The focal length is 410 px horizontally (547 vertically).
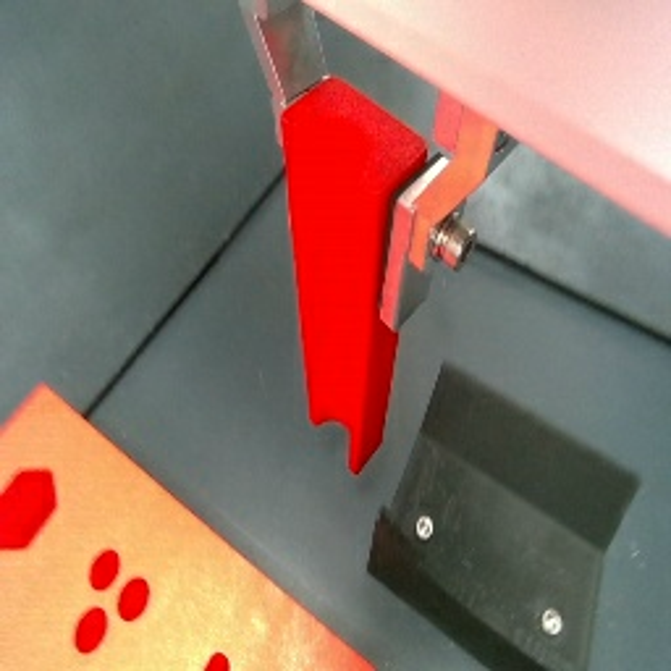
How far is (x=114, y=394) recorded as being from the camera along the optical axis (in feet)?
0.992

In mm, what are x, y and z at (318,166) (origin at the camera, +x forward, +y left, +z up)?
(136, 3, 43)

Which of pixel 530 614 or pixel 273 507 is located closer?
pixel 530 614

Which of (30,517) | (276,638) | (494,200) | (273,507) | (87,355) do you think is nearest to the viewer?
(276,638)

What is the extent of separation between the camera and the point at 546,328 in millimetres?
321

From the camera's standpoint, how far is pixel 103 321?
29.8cm

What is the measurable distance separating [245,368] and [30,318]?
0.144 metres

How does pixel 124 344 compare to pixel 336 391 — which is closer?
pixel 336 391

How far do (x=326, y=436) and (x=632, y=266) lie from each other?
0.825 feet

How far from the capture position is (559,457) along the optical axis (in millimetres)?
243

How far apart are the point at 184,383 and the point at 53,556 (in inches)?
4.75

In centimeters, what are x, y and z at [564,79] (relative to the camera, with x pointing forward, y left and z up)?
(6.2, -3.6, 2.9)

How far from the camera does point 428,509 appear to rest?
0.834ft

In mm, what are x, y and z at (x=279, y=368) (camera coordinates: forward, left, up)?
(311, 37, -17)

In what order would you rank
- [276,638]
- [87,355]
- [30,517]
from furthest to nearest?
[87,355], [30,517], [276,638]

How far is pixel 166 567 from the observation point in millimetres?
201

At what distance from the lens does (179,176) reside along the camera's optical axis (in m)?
0.337

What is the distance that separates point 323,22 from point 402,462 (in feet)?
1.041

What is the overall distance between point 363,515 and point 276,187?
252 millimetres

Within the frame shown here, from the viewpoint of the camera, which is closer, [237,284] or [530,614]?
[530,614]

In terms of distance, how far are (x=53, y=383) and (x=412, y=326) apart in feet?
0.854

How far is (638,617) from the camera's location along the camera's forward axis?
23.1cm

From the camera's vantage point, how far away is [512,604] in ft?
0.751
